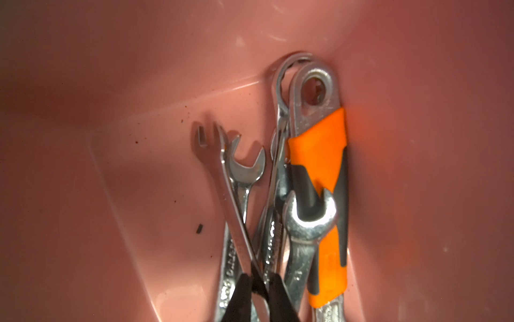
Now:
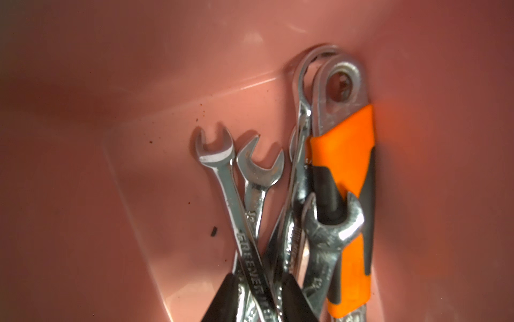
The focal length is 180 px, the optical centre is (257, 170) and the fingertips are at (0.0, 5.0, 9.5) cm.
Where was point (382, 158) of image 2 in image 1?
[354, 157]
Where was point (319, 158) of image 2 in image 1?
[296, 158]
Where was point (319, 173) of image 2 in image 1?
[296, 171]
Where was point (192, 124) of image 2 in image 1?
[177, 125]
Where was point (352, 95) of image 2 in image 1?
[325, 99]
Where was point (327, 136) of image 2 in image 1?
[303, 136]
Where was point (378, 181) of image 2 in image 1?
[351, 178]
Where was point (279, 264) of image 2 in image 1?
[262, 258]
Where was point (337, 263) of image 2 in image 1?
[315, 256]
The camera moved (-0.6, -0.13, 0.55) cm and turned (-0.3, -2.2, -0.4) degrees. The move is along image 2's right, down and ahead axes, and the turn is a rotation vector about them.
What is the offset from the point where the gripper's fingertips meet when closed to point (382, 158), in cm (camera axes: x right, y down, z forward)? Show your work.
In image 1: (354, 157)
Lens distortion: small
Corrected for the turn = (354, 157) rotated by (0.3, 2.2, 0.4) degrees = (363, 156)
Disparity in x = 363 - 382 = -19 px
Pixels from centre = 363 - 257 = 106 px
Depth = (focal length · move right - pixels from centre · move ahead) / disparity = (180 · (-0.6) - 106 · 0.55) / (-19) = (-108 - 58.3) / (-19) = -166.3 / (-19) = 8.8 cm
Right of the camera = (x - centre x) · depth / focal length = (382 - 257) · 8.8 / 180 = 6.1 cm
Down from the camera = (y - centre y) · depth / focal length = (158 - 170) · 8.8 / 180 = -0.6 cm
From the fingertips = (right, down, depth) - fingertips = (6.1, -0.6, 8.8) - (0.0, 5.0, 9.5) = (6.1, -5.6, -0.7) cm
Between the fingers? no
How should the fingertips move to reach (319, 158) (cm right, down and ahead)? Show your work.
In image 1: (296, 158)
Lens distortion: small
Corrected for the turn = (296, 158) rotated by (0.3, 2.2, 0.4) degrees = (303, 157)
Disparity in x = 303 - 319 = -16 px
Pixels from centre = 303 - 257 = 46 px
Depth = (focal length · move right - pixels from centre · move ahead) / disparity = (180 · (-0.6) - 46 · 0.55) / (-16) = (-108 - 25.3) / (-16) = -133.3 / (-16) = 8.3 cm
Right of the camera = (x - centre x) · depth / focal length = (319 - 257) · 8.3 / 180 = 2.9 cm
Down from the camera = (y - centre y) · depth / focal length = (158 - 170) · 8.3 / 180 = -0.6 cm
From the fingertips = (right, down, depth) - fingertips = (2.9, -0.6, 8.3) - (0.0, 5.0, 9.5) = (2.9, -5.6, -1.2) cm
Between the fingers? no
